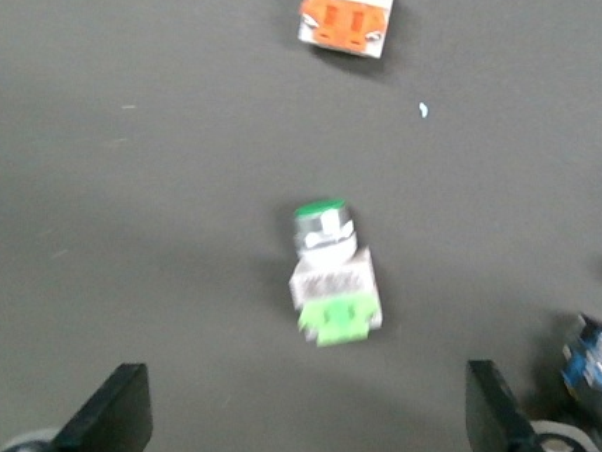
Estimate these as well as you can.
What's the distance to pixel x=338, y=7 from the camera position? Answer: The image puts pixel x=338, y=7 at a depth of 223 millimeters.
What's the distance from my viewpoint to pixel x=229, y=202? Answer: The distance between the lens and pixel x=229, y=202 is 276 millimeters.
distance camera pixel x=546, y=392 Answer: The z-distance from the camera to pixel x=546, y=392 is 277 millimeters.
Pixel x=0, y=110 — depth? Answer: Measured from the camera, pixel x=0, y=110 is 279 millimeters away.
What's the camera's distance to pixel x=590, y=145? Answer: Measured from the camera, pixel x=590, y=145 is 247 millimeters away.
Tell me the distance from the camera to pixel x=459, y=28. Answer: From the lens, pixel x=459, y=28 is about 243 millimeters away.
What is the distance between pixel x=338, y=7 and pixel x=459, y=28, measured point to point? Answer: distance from pixel x=338, y=7 to pixel x=459, y=28 is roughly 61 millimeters
